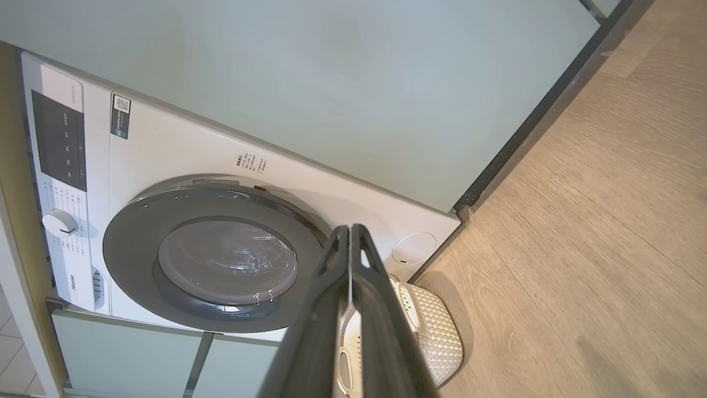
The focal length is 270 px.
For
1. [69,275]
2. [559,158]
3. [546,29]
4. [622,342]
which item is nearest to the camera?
[622,342]

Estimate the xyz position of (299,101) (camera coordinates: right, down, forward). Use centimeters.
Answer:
(-7.8, -14.6, 41.3)

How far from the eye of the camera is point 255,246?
0.584 metres

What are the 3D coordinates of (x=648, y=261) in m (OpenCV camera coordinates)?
(0.393, 0.085, 0.334)

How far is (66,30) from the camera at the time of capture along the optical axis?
312 mm

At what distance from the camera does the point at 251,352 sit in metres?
0.815

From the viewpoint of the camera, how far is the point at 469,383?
0.500 meters

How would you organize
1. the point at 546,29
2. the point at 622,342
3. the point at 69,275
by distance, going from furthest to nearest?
the point at 69,275
the point at 546,29
the point at 622,342

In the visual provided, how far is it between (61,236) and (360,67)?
632 millimetres

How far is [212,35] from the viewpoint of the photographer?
1.141 feet

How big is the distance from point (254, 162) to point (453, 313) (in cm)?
51.6

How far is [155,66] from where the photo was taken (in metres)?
0.353

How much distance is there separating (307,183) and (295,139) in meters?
0.088

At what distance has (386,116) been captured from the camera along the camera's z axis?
446 millimetres

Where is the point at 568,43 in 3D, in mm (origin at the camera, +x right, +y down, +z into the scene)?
(352, -249, 418)

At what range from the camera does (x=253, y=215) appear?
485mm

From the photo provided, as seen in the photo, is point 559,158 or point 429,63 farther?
point 559,158

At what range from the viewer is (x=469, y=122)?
1.553ft

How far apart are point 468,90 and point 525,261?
0.323 metres

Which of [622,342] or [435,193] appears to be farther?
[435,193]

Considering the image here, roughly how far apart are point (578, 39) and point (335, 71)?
0.399m

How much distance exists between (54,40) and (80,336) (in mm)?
751

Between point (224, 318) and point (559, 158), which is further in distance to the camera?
point (224, 318)
